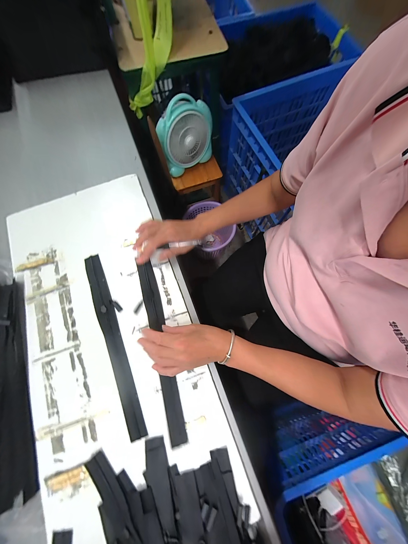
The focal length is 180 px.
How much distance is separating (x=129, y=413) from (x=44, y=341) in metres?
0.211

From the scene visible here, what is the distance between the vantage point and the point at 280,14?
95.8cm

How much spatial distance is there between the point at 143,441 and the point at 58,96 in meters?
0.863

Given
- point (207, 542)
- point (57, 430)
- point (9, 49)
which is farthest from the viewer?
point (9, 49)

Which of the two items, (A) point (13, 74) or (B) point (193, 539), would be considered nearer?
(B) point (193, 539)

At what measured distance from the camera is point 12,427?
1.049ft

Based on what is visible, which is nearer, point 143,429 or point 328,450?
point 143,429

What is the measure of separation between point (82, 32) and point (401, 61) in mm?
686

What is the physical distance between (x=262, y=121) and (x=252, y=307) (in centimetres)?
86.9

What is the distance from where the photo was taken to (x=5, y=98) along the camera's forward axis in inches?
20.55

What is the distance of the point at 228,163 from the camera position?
3.287ft

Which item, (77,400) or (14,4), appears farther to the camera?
(14,4)

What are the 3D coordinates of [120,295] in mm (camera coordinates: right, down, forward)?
(-172, 48, 378)

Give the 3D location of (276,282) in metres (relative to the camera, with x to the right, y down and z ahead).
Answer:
(0.157, 0.022, 0.396)

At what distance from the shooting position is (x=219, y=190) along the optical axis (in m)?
1.161

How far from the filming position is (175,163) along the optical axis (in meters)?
0.755

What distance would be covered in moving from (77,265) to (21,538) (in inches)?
16.47

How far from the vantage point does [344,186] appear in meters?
0.216

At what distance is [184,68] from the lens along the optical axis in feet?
1.926

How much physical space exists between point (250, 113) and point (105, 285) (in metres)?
0.906

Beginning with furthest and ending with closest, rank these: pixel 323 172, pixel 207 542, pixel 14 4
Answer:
1. pixel 14 4
2. pixel 207 542
3. pixel 323 172

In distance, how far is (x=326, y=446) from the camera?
0.497 m

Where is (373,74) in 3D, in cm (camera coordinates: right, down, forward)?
(16.1, -18.7, 17.4)
